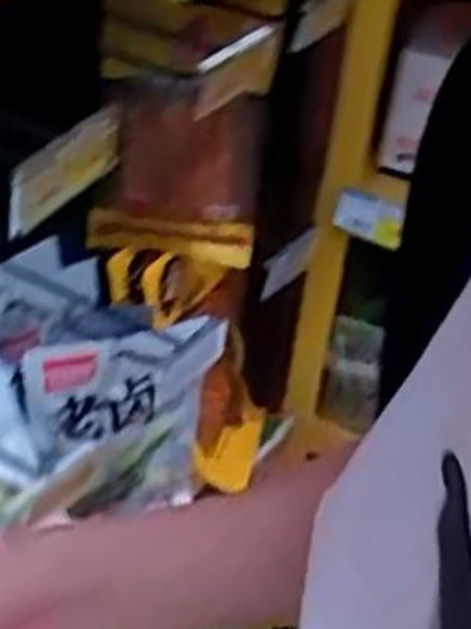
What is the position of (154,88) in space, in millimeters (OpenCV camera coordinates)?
(-72, -200, 875)

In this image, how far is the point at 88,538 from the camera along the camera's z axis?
448 mm

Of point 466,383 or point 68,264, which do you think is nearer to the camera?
point 466,383

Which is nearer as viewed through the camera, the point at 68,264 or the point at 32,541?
the point at 32,541

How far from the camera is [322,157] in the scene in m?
1.04

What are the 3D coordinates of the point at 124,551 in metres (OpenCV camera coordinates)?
(-0.048, 0.101, 0.450)

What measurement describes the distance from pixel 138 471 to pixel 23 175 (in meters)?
0.48

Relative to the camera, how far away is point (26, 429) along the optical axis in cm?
84.6

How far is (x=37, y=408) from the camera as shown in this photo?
848mm

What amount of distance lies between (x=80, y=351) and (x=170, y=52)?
0.862ft

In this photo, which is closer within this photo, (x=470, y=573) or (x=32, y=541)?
(x=470, y=573)

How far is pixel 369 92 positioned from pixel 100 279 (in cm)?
30.3

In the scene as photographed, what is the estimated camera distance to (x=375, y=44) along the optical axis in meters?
0.88

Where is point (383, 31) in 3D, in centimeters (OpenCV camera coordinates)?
(13.3, -25.3, 87.8)

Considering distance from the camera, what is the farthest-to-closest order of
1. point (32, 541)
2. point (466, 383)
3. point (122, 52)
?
point (122, 52) → point (32, 541) → point (466, 383)

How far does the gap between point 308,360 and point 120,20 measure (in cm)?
47.6

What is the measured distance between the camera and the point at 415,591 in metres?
0.34

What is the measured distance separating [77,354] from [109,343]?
2.8cm

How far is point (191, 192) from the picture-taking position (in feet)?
2.99

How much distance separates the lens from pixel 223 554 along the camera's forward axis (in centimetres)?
46.2

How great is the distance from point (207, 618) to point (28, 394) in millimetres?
421

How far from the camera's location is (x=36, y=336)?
0.87m

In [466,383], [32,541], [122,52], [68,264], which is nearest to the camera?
[466,383]
